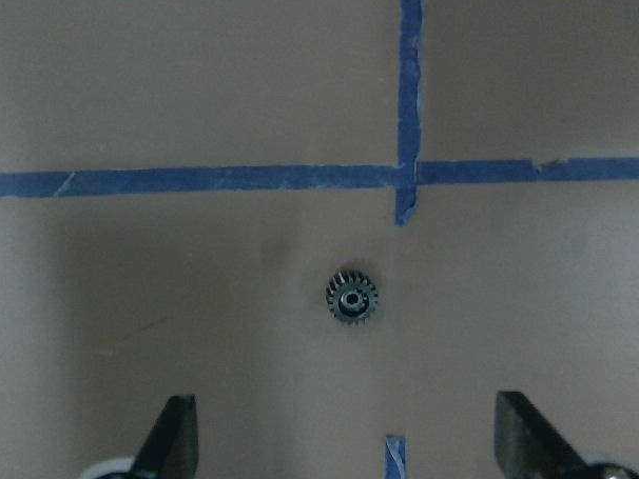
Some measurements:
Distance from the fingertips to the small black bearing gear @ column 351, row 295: 2.4 inches.
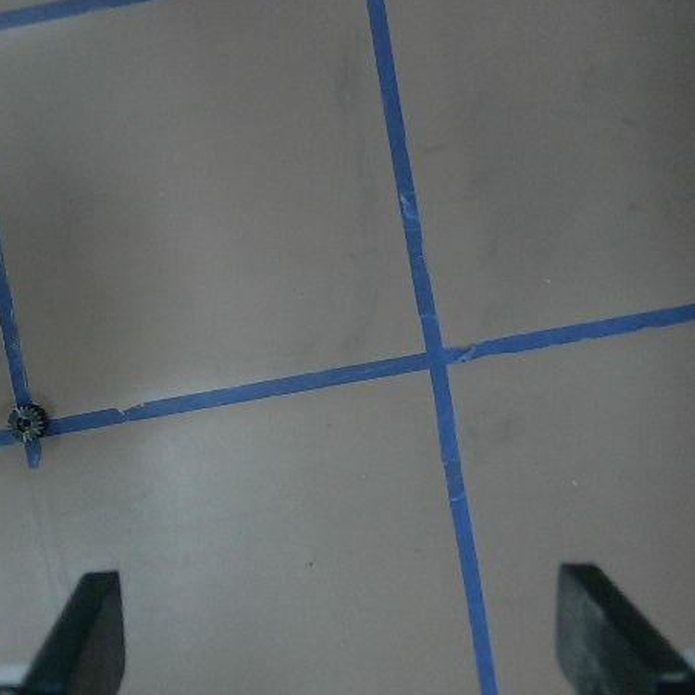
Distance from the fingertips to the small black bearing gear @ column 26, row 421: 12.2 inches.
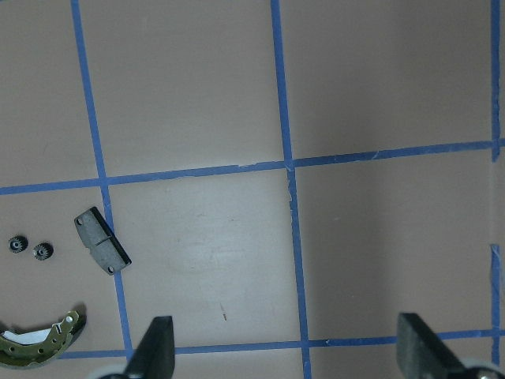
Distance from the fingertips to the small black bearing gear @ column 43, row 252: 17.1 inches.
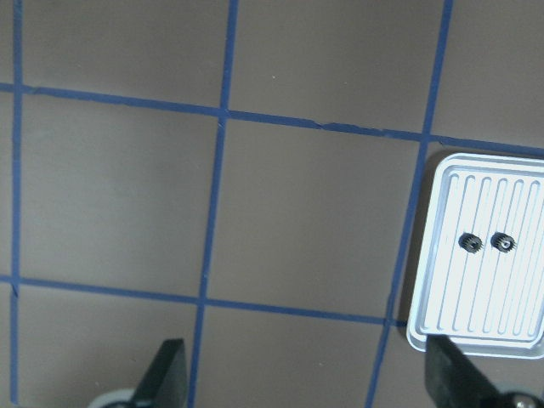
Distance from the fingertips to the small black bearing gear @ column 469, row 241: 15.2 inches.
